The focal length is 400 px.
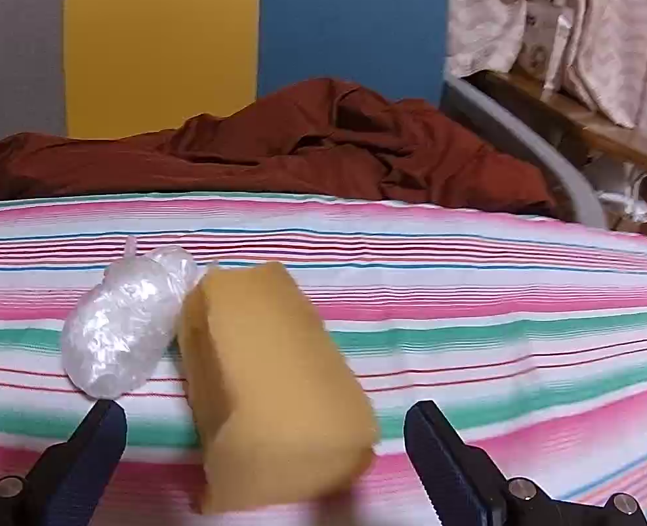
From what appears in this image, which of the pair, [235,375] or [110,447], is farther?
[235,375]

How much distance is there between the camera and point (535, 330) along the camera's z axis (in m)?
0.210

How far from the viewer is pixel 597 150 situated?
620mm

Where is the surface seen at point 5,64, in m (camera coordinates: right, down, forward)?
(-0.613, -0.423, 0.551)

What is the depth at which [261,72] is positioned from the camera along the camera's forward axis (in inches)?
26.60

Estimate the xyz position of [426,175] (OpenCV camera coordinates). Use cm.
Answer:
(12.2, -10.3, 45.5)

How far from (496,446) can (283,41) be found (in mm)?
708

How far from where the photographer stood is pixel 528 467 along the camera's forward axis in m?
0.145

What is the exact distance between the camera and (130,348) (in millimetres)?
136

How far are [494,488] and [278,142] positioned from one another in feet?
1.126

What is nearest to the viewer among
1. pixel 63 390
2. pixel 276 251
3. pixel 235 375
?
pixel 235 375

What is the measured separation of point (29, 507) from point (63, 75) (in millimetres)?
808

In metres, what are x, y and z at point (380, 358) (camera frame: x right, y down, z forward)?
(0.027, 0.043, 0.181)

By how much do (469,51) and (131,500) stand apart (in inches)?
41.53

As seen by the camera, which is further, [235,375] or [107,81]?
[107,81]

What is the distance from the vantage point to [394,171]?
1.422 feet

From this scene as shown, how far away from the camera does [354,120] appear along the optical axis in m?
0.423

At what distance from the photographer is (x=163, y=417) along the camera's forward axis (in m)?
0.141

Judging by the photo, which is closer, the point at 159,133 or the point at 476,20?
the point at 159,133

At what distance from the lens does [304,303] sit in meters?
0.139

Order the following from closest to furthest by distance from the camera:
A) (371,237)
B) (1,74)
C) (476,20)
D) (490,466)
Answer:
(490,466) < (371,237) < (1,74) < (476,20)

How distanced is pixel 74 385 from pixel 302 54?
691mm

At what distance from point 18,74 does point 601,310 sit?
95.2 centimetres
